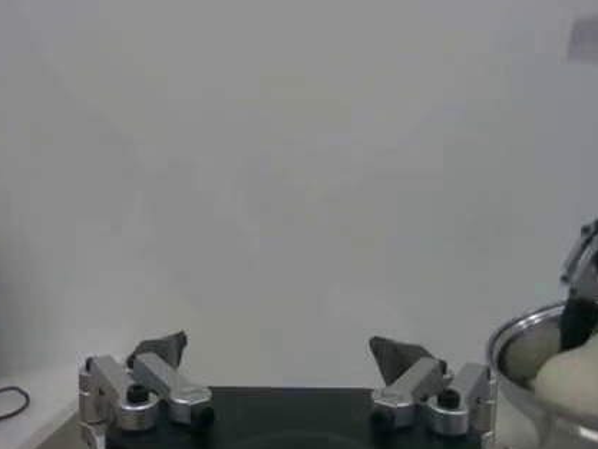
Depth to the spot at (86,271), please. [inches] It's roughly 28.2 inches from the lens.
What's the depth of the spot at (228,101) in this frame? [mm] 685 millimeters or so.
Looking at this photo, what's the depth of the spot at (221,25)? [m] Estimated at 0.681 meters.
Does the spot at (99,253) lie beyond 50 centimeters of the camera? yes
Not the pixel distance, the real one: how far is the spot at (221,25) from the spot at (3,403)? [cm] I'd say 59.4 centimeters.
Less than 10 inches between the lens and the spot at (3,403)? no
